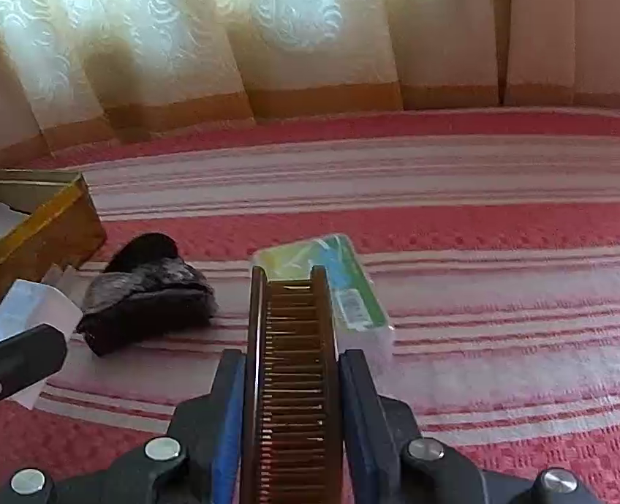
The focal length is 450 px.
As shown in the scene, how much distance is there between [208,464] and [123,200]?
1.068 feet

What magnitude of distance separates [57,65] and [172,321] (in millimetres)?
360

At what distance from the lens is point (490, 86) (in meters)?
0.411

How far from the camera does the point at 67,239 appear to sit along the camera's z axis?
0.879ft

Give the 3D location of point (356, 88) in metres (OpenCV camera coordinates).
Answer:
(0.047, -0.161, 0.423)

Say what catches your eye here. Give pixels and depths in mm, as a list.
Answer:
- brown comb (292, 402): 100 mm

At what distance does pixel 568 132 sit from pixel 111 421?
0.429 m

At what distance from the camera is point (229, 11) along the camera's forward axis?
38.6cm

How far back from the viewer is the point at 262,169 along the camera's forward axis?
0.368 m

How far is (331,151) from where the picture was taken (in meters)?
0.377

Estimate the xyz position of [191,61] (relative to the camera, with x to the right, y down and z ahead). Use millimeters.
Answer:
(-115, -187, 404)

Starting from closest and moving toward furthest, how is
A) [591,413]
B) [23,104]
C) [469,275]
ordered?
1. [591,413]
2. [469,275]
3. [23,104]

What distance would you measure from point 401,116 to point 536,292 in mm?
261

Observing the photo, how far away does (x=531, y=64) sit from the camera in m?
0.385

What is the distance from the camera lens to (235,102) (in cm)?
43.7

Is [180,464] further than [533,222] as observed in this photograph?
No

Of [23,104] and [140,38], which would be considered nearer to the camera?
[140,38]

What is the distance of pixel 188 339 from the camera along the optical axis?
21.7 cm
